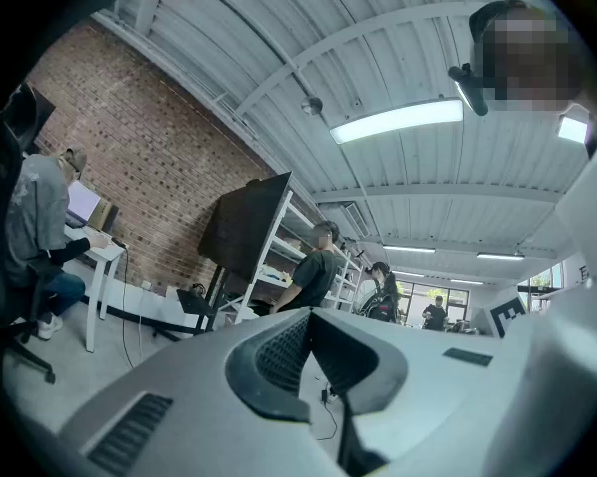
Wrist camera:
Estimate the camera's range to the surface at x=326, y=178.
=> about 94.3 inches
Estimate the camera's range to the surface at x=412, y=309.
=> about 166.6 inches
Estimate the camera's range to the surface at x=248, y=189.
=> about 46.4 inches
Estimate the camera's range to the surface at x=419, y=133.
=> about 44.1 inches
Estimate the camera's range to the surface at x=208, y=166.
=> about 58.5 inches
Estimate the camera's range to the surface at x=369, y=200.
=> about 95.5 inches
